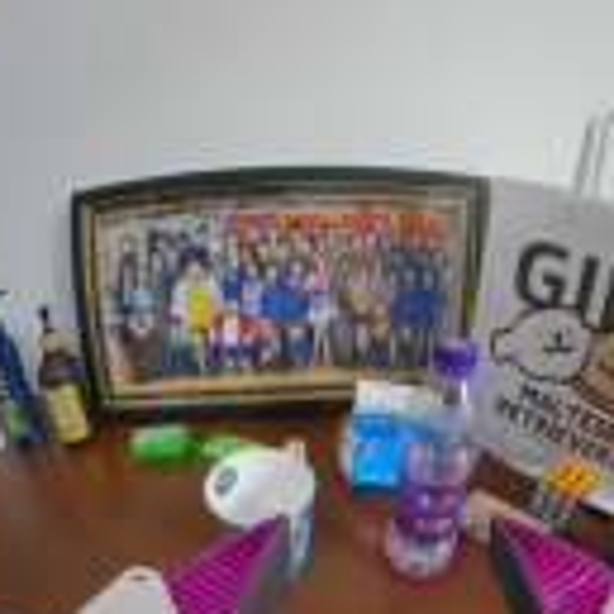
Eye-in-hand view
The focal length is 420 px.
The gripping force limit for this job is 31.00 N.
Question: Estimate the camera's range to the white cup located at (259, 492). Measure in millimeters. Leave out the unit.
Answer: 354

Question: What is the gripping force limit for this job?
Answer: The gripping force limit is 31.00 N.

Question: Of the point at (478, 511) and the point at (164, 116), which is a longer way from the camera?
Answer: point at (164, 116)

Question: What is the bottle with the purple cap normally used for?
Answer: Holding a drink

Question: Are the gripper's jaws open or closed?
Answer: The gripper is open.

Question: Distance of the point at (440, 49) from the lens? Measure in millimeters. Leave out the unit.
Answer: 513

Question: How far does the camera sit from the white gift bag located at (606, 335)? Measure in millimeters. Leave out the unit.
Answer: 340

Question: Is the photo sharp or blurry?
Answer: Blurry and low in detail

